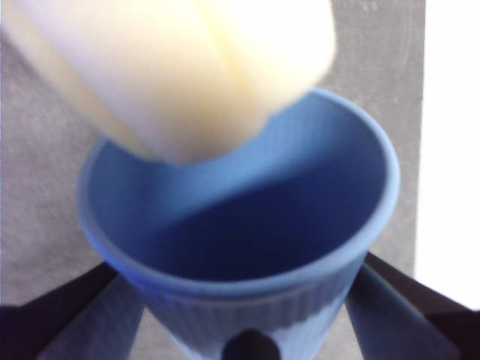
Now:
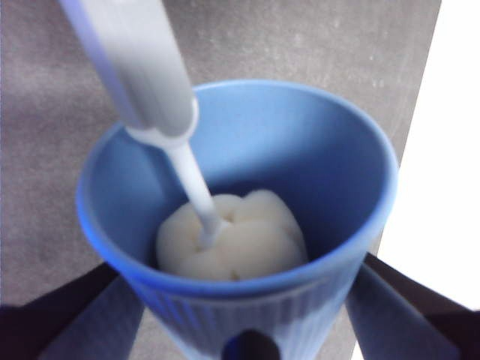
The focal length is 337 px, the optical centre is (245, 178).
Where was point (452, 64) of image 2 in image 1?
out of view
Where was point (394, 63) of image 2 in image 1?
out of view
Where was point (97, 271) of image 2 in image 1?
on the gripper
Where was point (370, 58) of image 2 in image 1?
out of view
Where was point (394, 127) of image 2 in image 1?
[402, 46]
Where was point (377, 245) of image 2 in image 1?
[415, 182]
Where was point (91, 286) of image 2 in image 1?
on the gripper
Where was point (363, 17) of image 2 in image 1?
out of view
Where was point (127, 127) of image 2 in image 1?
moved
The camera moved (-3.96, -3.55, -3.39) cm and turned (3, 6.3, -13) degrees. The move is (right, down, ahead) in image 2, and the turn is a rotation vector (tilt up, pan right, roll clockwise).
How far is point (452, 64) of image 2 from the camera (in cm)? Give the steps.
Same point in image 1: out of view, so can't triangulate
Depth ~ 60.0 cm
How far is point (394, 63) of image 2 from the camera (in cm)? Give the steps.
Same point in image 1: out of view, so can't triangulate
Depth ~ 50.6 cm
